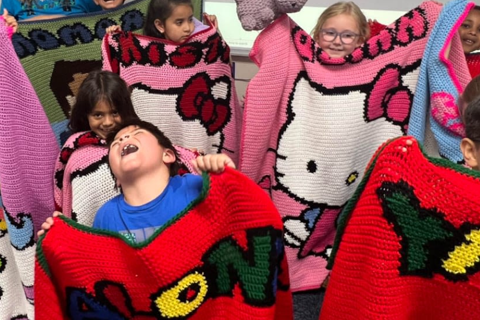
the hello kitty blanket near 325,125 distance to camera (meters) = 1.87
